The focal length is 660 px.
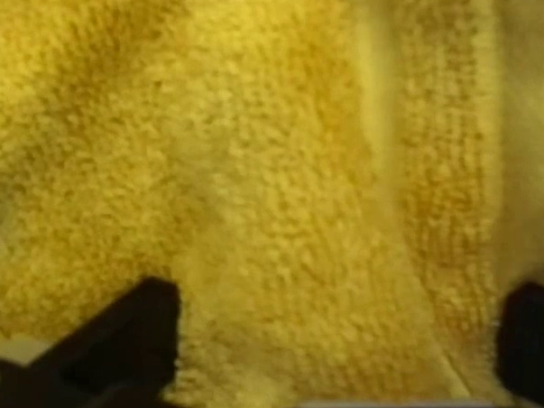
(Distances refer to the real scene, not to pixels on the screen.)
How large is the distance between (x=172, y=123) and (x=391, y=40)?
0.05 metres

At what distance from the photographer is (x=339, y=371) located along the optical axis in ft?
0.47

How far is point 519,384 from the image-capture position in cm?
14.1

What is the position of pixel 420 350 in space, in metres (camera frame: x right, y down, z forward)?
(0.031, 0.031, 0.145)

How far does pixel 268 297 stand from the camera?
5.54 inches

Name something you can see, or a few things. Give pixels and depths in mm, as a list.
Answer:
- yellow cloth (169, 129): 137 mm

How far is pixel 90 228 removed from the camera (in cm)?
14.1

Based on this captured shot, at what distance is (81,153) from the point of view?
13.8cm

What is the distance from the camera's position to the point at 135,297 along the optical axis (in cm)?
13.2

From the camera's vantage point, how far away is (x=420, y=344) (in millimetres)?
145

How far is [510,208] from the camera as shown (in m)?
0.14

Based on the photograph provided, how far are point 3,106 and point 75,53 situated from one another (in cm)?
1.9

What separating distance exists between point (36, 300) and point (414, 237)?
82 mm

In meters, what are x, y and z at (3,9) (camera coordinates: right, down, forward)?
(-0.055, -0.040, 0.129)

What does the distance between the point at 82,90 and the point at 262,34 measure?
0.04 meters
